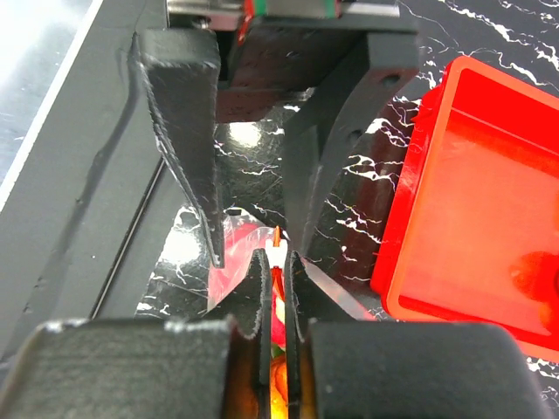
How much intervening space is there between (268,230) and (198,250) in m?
0.081

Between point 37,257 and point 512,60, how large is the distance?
0.637m

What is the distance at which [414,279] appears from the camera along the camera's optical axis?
0.434m

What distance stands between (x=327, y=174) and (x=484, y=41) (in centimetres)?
44.9

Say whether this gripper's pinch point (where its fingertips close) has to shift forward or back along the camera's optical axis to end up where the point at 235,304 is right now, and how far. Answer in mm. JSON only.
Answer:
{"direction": "back", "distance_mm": 63}

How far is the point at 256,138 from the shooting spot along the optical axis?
39.6 centimetres

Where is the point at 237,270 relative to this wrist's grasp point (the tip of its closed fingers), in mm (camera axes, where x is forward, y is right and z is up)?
(231, -49, -44)

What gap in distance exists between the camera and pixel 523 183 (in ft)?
1.541

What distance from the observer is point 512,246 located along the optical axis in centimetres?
46.5

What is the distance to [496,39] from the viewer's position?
18.30 inches

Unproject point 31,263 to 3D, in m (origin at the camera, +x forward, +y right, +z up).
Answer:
(0.345, -0.256, -0.051)

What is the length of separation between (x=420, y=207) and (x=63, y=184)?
0.372 m

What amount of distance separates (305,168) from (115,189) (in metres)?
0.273

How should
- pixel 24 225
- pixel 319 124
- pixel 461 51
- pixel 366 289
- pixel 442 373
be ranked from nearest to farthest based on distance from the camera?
pixel 442 373 → pixel 319 124 → pixel 24 225 → pixel 366 289 → pixel 461 51

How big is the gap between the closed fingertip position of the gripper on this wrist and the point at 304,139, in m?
0.059

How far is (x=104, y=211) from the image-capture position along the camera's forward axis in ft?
1.182

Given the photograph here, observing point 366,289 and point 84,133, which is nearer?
point 84,133

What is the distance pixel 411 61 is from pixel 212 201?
0.310ft

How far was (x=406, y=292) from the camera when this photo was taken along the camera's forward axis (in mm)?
431

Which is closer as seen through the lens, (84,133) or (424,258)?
(84,133)

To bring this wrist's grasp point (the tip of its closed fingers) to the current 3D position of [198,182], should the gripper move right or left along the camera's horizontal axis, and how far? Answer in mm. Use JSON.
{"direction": "left", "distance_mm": 33}

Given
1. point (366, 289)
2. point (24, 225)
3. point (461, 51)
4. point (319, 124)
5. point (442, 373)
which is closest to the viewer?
point (442, 373)

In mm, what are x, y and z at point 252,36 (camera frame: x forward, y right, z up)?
(105, -9, 55)

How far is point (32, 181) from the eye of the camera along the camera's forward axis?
1.134ft

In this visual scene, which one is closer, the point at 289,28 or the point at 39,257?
the point at 289,28

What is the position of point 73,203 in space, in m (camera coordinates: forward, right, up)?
(0.354, -0.218, 0.010)

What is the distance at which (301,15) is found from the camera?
0.104 meters
